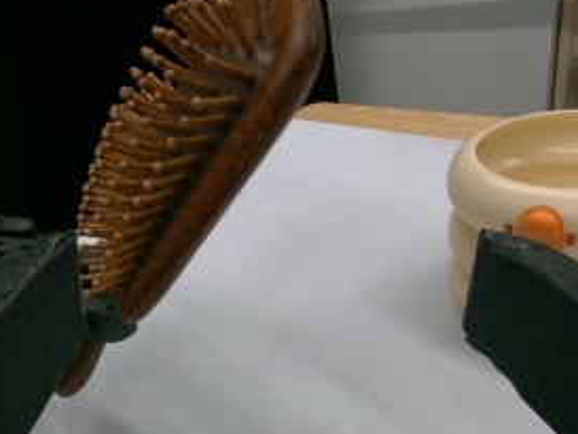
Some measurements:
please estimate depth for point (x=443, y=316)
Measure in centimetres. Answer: 29 cm, roughly.
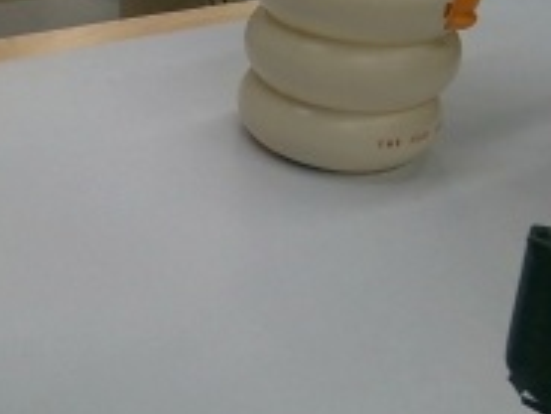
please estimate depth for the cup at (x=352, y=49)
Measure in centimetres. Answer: 29 cm, roughly.
